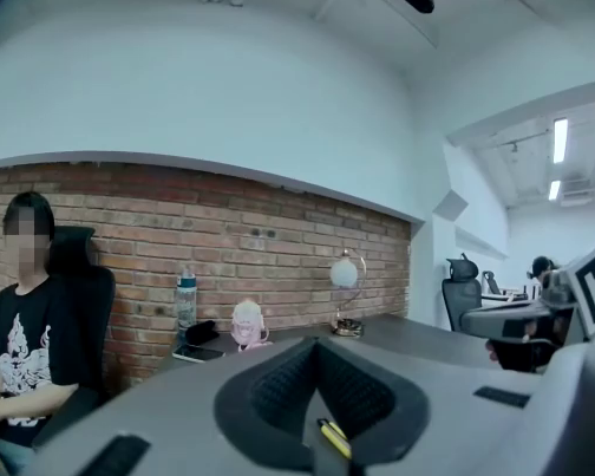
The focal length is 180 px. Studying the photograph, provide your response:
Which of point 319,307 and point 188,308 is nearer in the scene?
point 188,308

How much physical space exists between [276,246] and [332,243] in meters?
0.299

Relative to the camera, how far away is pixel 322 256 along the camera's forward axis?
89.0cm

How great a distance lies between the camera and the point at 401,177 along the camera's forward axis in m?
1.021

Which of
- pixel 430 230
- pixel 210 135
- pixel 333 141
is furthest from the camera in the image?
pixel 430 230

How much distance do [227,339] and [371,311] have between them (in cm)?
81.4

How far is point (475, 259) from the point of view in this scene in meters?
1.782

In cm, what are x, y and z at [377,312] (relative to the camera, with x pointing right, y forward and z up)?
(49.7, 99.1, -46.9)

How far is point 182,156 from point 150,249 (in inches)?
14.75

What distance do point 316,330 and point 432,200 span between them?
1143mm

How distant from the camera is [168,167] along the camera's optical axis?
65.3cm

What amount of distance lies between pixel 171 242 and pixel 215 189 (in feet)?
0.922

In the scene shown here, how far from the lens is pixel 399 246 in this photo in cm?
113.2

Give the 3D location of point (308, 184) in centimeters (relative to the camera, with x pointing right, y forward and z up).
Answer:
(4.7, 76.7, 23.5)

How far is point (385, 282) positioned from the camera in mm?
1042

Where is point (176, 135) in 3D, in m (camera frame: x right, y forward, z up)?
(-0.452, 0.554, 0.382)

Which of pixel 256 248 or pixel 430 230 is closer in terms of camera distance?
pixel 256 248

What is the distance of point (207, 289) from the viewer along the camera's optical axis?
67.3cm

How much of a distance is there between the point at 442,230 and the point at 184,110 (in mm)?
1658

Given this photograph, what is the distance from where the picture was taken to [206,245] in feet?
2.274

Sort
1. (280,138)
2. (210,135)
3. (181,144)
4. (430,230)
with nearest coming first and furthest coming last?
(181,144), (210,135), (280,138), (430,230)

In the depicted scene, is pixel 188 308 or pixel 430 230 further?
pixel 430 230

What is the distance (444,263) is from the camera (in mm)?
1047
